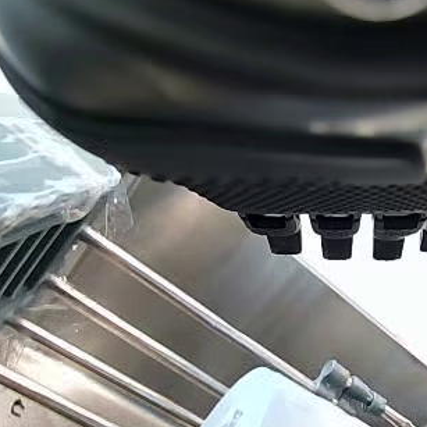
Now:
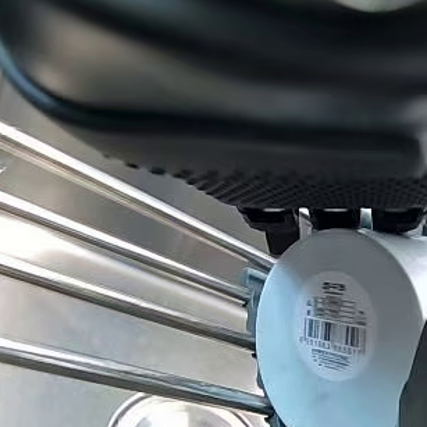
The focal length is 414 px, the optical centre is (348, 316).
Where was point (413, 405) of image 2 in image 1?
on the gripper
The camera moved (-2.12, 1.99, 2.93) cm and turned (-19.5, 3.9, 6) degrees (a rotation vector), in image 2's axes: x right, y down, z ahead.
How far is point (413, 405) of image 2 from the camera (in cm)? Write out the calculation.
Same point in image 1: it moves with the camera, so can't triangulate
Depth ≈ 7.4 cm
